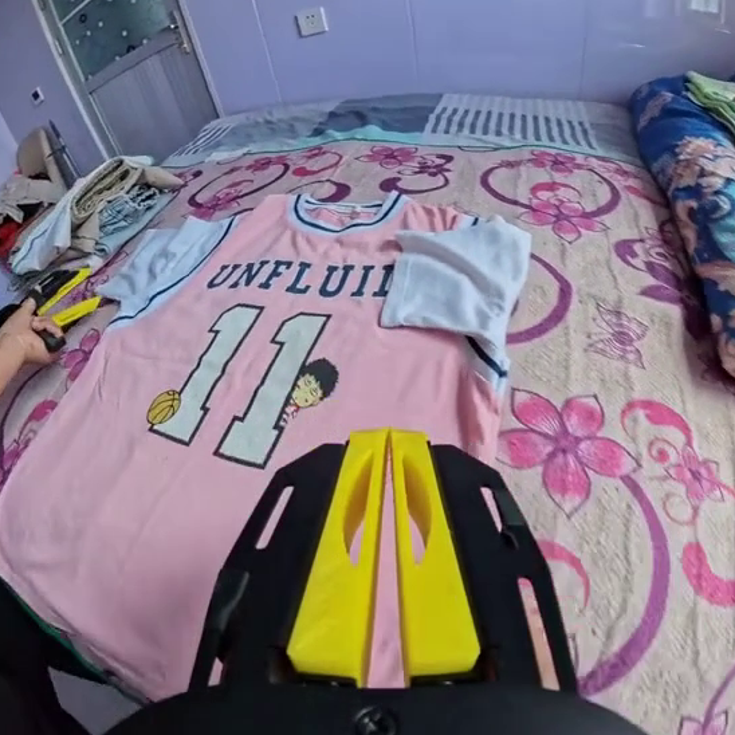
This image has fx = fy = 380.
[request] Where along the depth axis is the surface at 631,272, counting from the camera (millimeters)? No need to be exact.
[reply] 470
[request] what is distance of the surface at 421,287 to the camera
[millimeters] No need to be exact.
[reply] 476
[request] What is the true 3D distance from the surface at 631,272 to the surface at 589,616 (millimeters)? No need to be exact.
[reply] 465
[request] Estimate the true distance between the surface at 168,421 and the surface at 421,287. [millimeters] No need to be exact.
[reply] 353
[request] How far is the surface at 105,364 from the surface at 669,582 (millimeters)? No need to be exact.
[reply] 761
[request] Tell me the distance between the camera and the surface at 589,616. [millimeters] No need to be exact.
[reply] 225
